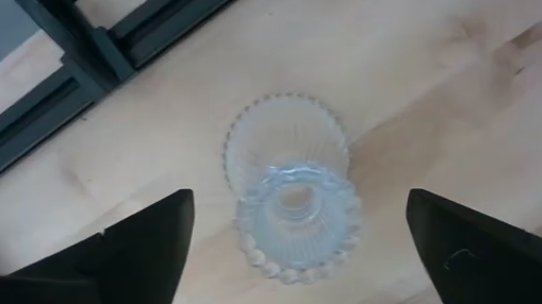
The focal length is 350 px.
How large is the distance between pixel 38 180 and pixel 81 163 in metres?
0.029

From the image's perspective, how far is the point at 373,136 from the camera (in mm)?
191

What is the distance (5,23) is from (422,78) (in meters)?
0.222

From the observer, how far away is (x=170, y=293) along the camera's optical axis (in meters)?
0.090

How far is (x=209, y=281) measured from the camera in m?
0.213

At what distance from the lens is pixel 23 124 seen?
0.592ft

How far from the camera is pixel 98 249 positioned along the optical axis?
0.067 metres

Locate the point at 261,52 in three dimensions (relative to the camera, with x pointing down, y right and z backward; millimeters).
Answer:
(-53, -5, -182)

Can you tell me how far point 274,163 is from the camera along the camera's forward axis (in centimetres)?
19.2

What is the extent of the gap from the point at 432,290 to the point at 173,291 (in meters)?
0.180

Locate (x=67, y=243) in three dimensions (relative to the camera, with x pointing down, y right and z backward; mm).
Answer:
(56, -124, -209)

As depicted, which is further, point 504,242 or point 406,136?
point 406,136

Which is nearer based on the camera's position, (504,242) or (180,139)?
(504,242)

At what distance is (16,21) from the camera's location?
17.7 centimetres

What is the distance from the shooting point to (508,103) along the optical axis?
185mm

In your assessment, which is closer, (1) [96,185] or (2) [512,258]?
(2) [512,258]

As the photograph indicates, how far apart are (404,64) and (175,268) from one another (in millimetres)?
153
